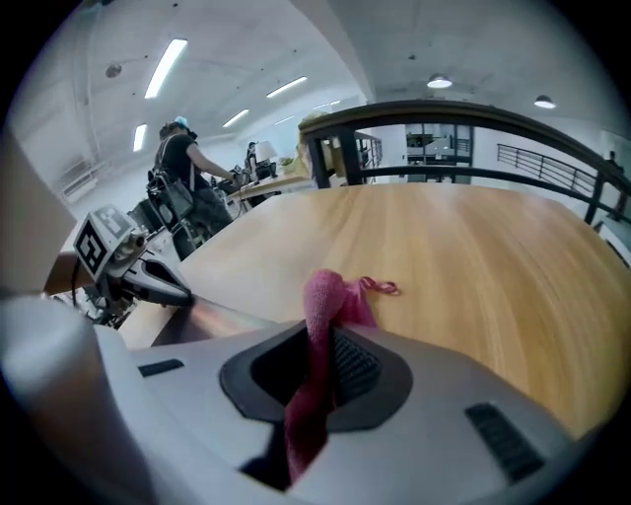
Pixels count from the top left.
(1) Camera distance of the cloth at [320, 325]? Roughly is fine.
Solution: Somewhere near 9 centimetres.
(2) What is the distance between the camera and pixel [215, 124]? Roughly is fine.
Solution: 357 centimetres.
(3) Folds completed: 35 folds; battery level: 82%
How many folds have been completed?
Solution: 35 folds
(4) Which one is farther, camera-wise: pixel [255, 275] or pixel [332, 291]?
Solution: It's pixel [255, 275].
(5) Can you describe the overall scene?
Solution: A gripper holds a piece of fabric beside a table with a wood-grain top. Behind it is a bright indoor room with ceiling lights, dark railings and a person standing at the left near another table.
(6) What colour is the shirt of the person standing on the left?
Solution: Black
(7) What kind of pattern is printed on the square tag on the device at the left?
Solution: Black and white blocky marker
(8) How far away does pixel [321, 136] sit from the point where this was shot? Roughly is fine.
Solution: Depth: 49 centimetres.
